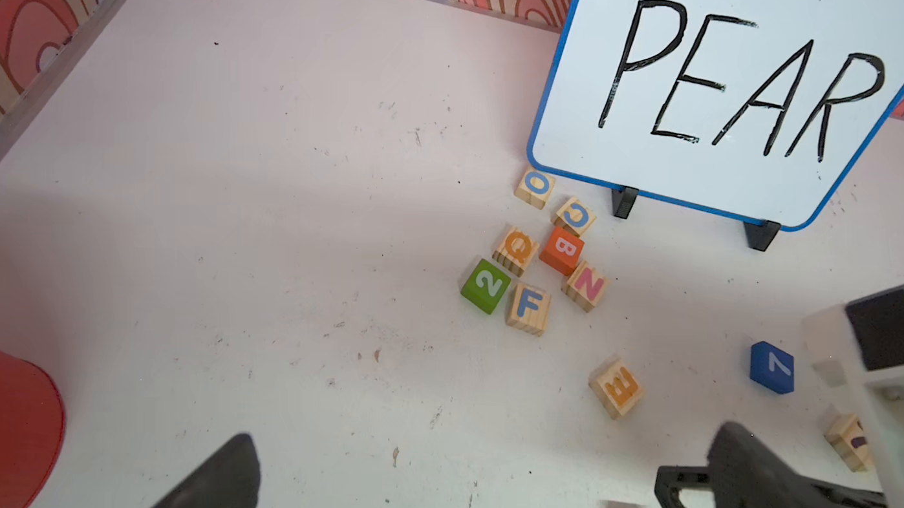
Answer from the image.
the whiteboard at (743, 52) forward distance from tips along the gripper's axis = 0.318 metres.
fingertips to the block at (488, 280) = 0.255 metres.
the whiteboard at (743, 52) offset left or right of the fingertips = Right: 0.230 metres.
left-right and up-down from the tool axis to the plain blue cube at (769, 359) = Right: 0.257 metres, down: 0.182 metres.
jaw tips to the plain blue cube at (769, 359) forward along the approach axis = 0.215 metres.
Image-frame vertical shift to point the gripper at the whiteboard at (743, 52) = Up.
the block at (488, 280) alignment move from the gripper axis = Right: 0.017 metres, down: 0.115 metres.
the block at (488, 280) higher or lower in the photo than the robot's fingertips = Higher.
